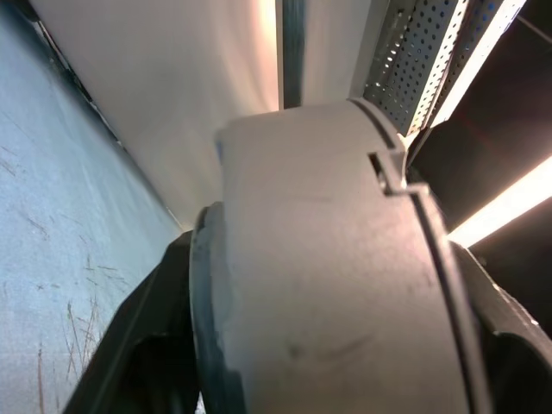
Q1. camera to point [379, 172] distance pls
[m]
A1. Close to 0.067m.

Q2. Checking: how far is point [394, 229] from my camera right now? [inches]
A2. I'd estimate 2.4in.

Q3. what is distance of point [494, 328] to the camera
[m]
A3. Its depth is about 0.061m.

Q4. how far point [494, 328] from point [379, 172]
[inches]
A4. Roughly 1.4in in a straight line.

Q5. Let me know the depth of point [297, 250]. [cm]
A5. It's 6.1cm away.

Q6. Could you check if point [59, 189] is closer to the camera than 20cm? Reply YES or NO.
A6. NO

